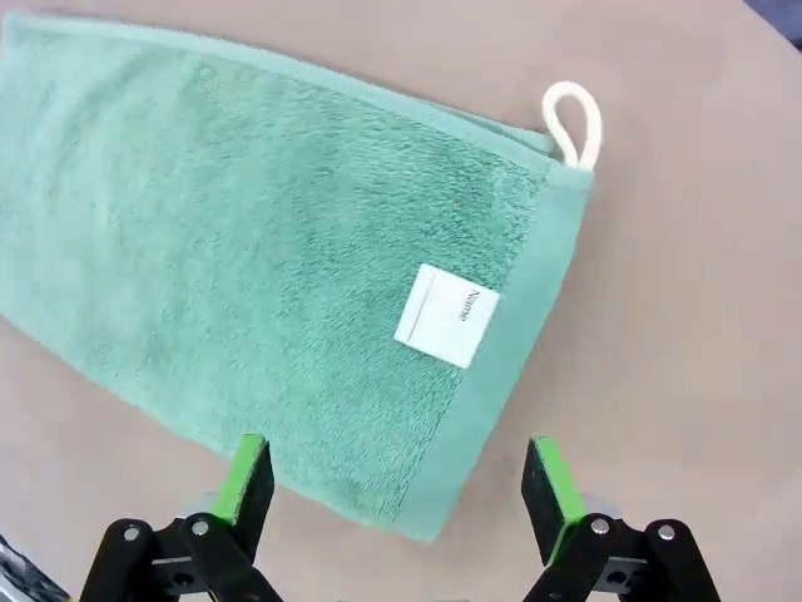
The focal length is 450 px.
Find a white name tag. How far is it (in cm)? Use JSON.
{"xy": [449, 310], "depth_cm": 17.7}
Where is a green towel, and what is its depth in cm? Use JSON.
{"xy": [227, 212], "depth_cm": 18.0}
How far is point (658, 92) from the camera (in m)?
0.149
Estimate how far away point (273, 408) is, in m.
0.196
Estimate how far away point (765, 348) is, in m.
0.164
